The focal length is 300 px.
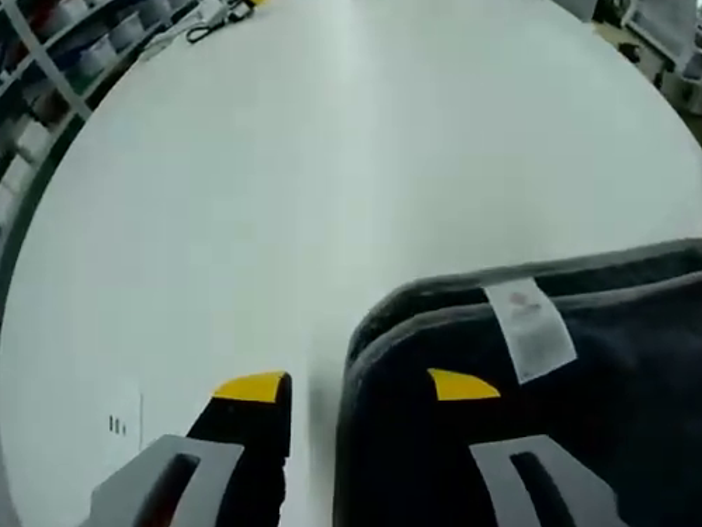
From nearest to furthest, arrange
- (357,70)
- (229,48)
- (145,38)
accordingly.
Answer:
1. (357,70)
2. (229,48)
3. (145,38)

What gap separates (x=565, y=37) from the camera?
23.2cm

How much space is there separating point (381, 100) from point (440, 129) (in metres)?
0.063

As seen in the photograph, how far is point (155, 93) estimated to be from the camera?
0.394m

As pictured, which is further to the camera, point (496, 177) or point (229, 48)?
point (229, 48)

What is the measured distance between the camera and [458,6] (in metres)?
0.301

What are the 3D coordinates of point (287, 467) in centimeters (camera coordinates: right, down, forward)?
(-3.3, 10.8, 12.8)

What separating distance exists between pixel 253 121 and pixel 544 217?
0.849 ft

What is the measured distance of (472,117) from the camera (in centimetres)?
19.8

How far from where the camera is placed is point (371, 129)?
0.695 feet

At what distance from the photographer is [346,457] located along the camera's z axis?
11.7 cm

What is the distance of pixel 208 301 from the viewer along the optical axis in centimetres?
18.0

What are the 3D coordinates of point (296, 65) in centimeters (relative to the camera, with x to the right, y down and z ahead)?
(-6.4, -22.8, 28.7)

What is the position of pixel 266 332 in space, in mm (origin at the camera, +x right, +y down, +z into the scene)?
(-48, 40, 163)

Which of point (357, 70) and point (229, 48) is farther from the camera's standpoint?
point (229, 48)

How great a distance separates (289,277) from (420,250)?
7.7cm

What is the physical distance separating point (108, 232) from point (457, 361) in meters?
0.342

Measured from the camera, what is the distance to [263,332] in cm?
16.3

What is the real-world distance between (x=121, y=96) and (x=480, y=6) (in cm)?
80.3

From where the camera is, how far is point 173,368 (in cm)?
16.5

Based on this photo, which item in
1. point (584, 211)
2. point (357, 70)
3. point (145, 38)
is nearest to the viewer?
point (584, 211)

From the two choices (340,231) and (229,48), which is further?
(229,48)

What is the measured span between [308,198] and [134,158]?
29.0 cm
